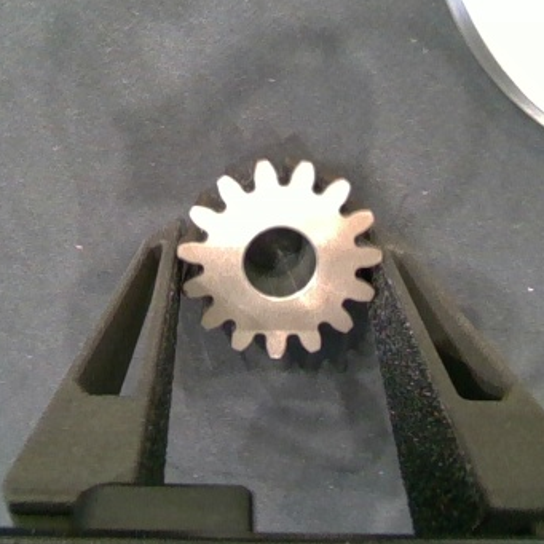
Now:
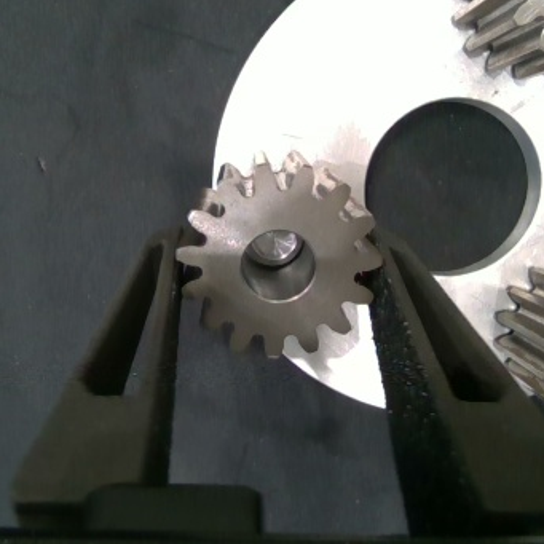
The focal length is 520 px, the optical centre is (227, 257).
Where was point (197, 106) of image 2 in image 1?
out of view
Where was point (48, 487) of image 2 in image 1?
on the gripper
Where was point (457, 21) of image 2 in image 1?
out of view
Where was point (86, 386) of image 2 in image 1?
on the gripper
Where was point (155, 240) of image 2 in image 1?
on the gripper
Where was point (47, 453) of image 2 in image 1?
on the gripper
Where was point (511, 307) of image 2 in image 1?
out of view
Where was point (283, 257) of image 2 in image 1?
moved
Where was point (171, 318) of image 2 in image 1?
on the gripper
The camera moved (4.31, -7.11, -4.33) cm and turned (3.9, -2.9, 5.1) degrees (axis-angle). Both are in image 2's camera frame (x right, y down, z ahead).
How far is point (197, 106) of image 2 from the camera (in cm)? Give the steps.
Same point in image 1: out of view, so can't triangulate
Depth by eye ~ 15.3 cm
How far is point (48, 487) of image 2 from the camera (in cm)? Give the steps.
Same point in image 1: it moves with the camera, so can't triangulate
Depth by eye ~ 6.6 cm
